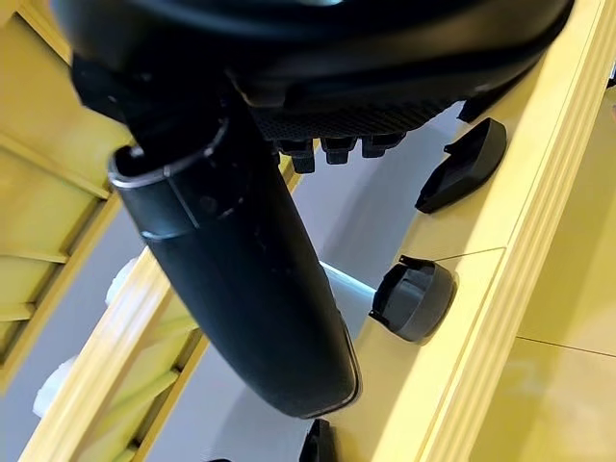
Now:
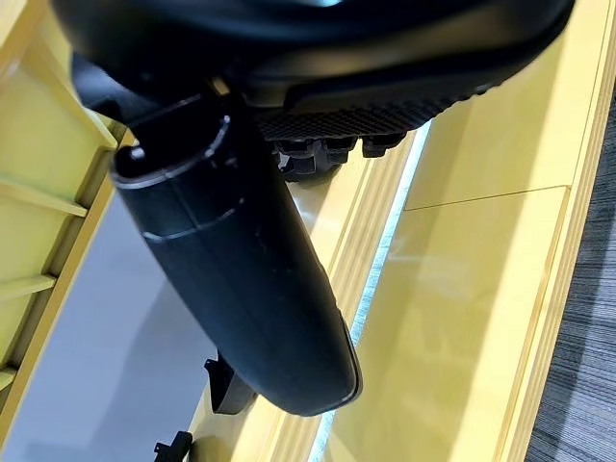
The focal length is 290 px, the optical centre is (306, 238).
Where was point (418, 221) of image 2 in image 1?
[542, 357]
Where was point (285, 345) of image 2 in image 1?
on the gripper
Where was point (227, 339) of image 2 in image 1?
on the gripper
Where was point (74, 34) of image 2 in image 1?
on the gripper
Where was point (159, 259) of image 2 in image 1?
on the gripper
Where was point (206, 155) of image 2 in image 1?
on the gripper
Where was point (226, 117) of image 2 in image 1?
on the gripper
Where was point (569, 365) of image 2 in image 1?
out of view
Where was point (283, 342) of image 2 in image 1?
on the gripper
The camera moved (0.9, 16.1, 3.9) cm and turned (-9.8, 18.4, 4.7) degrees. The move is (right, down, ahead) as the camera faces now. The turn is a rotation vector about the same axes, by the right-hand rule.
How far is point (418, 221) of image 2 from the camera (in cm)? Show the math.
Match in image 1: (542, 357)
Lens distortion: small
Corrected for the turn = (542, 357) rotated by (9.8, -18.4, -4.7) degrees = (414, 275)
Parallax in y = 275 − 221 = 54 px
Pixels from centre = 275 − 238 = 37 px
Depth = (focal length × move down − pixels from centre × move ahead) ÷ parallax = (290 × 16.1 − 37 × 3.9) ÷ 54 = (4669 − 144.3) ÷ 54 = 4524.7 ÷ 54 = 83.8 cm
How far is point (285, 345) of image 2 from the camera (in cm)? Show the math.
Match in image 1: it moves with the camera, so can't triangulate
Depth ≈ 7.7 cm
